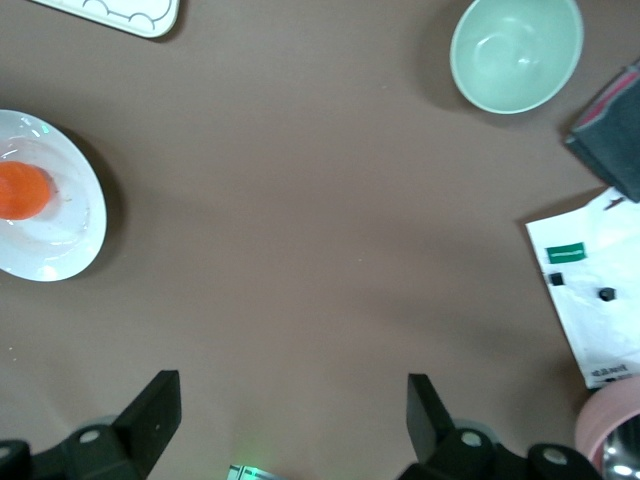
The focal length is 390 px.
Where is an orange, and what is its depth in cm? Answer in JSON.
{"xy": [25, 194], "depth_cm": 47.9}
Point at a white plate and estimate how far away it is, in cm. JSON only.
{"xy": [52, 245], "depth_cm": 54.0}
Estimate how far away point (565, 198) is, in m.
0.46
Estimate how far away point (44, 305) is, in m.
0.59
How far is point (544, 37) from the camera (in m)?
0.39
